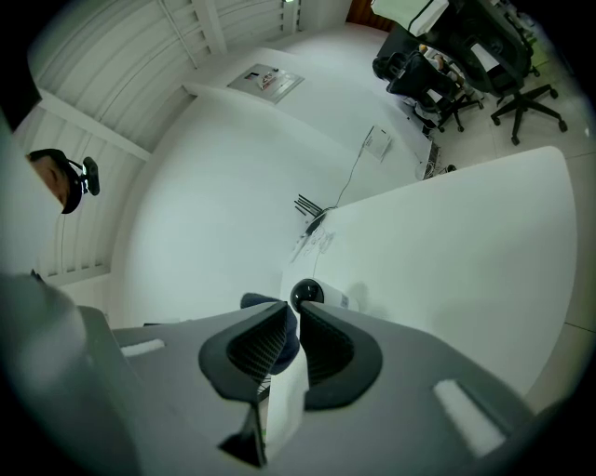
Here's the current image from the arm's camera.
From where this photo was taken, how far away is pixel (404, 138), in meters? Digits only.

0.98

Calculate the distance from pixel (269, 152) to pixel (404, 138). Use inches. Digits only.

51

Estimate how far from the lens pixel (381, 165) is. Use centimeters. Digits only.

98

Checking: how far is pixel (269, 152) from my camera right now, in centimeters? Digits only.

111

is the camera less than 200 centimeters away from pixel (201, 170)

yes

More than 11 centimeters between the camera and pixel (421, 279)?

yes

